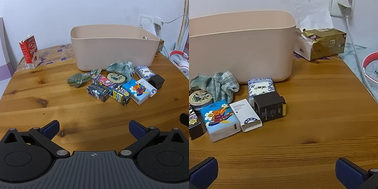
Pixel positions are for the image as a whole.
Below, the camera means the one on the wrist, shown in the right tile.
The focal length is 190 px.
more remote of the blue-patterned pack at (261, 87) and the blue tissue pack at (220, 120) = blue-patterned pack
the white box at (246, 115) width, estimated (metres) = 0.029
